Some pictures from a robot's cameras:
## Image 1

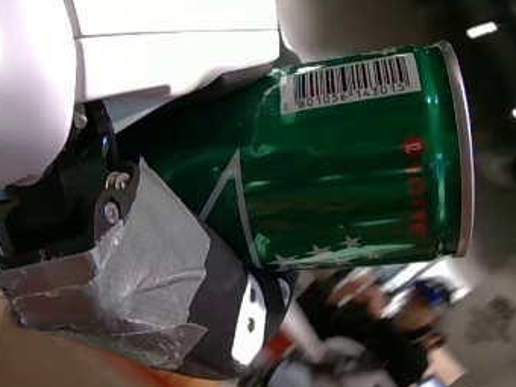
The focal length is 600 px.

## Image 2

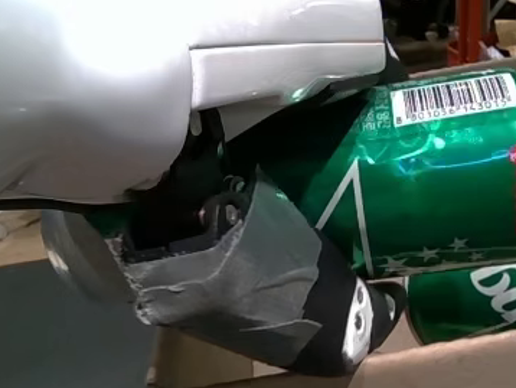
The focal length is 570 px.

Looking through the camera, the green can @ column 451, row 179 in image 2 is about 11.5 cm away.
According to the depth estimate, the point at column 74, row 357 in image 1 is 38.8 cm from the camera.
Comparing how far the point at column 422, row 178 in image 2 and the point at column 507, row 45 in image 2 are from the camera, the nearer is the point at column 422, row 178 in image 2.
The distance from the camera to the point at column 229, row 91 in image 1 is 14.1 cm.
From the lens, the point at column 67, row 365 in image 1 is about 38.8 cm away.
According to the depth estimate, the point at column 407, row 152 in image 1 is 12.7 cm from the camera.
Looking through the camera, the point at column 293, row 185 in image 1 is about 13.1 cm away.
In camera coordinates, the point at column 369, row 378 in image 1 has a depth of 182.9 cm.
